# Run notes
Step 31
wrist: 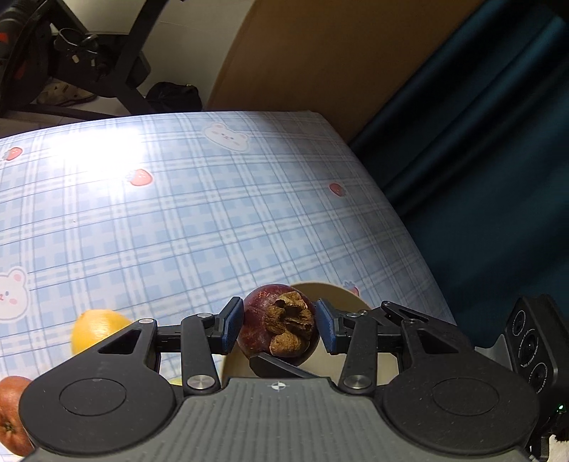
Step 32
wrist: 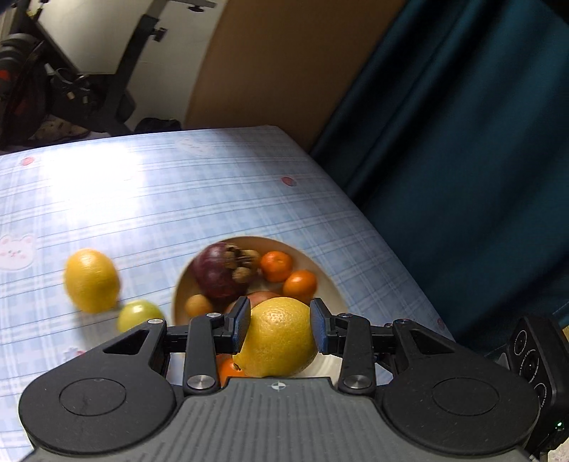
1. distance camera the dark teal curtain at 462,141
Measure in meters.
Approximately 0.368 m.
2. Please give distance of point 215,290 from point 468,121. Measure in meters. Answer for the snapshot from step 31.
I get 0.526 m.
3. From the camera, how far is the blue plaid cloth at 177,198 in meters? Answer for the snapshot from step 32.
I'd estimate 0.328 m.
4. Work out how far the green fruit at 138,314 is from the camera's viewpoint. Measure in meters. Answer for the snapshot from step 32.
The camera is 0.185 m from the green fruit at 138,314.
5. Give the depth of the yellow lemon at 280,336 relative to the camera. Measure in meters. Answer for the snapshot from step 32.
It's about 0.138 m away.
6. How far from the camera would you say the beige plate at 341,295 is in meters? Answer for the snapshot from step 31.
0.233 m from the camera.
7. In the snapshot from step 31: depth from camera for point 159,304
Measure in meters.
Around 0.198 m.
